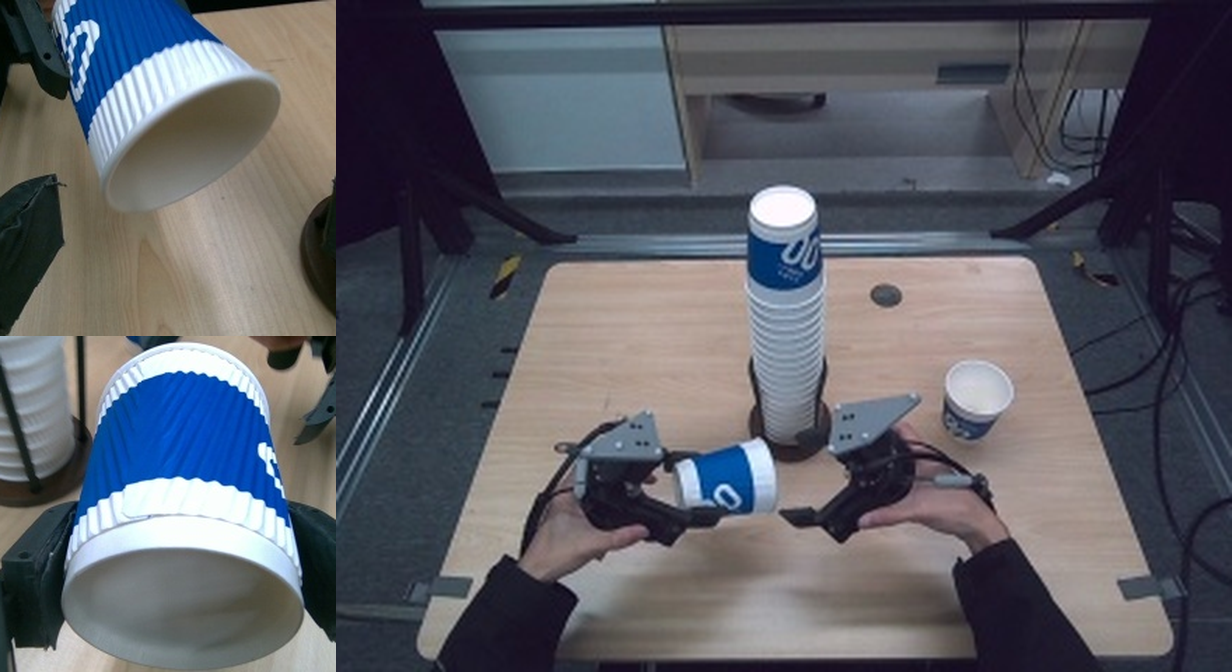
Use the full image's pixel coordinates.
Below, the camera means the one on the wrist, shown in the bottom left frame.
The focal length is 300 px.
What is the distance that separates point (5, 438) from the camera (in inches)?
7.38

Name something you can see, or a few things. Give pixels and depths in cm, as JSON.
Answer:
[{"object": "cup", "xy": [186, 476], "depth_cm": 6.5}]

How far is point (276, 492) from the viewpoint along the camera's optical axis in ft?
0.247

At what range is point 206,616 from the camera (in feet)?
0.240

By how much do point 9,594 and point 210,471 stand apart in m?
0.052

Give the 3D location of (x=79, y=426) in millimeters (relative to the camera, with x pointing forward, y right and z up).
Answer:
(258, -77, 67)

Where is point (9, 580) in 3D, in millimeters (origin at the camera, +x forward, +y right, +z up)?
(64, -35, -17)

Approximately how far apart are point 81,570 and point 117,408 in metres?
0.051

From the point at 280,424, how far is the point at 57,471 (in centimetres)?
24.1

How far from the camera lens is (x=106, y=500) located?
6.6 cm

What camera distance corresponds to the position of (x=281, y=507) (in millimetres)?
74

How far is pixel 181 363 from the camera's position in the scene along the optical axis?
93mm

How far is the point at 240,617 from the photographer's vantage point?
0.073 metres

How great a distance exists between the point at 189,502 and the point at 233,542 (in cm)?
1.1

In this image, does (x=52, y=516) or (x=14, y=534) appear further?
(x=14, y=534)

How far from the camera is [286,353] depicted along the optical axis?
226 millimetres

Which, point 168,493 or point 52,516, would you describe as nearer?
point 168,493

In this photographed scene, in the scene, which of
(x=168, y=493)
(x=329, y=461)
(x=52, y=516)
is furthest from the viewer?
(x=329, y=461)
